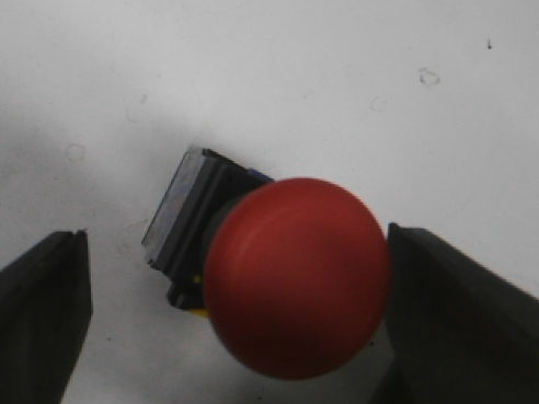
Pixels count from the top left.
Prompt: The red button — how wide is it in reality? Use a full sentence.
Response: The red button is approximately 38 mm in width.

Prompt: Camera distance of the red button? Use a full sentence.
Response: The image puts the red button at a depth of 103 mm.

